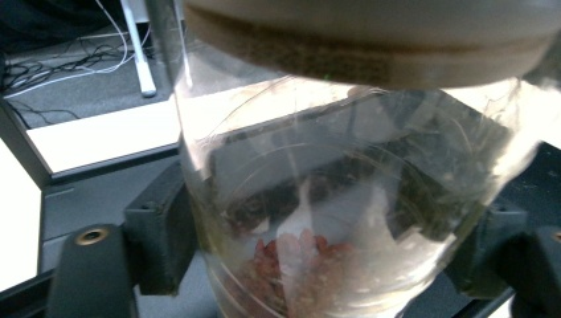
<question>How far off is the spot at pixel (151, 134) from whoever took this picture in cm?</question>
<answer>26.7 cm</answer>
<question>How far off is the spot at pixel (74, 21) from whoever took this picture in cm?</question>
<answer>176.6 cm</answer>
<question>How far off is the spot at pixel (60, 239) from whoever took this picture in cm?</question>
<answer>17.0 cm</answer>
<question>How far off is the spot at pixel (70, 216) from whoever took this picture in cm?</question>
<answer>18.2 cm</answer>
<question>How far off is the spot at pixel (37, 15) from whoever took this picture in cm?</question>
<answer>167.4 cm</answer>
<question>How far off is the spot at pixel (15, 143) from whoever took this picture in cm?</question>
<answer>17.4 cm</answer>
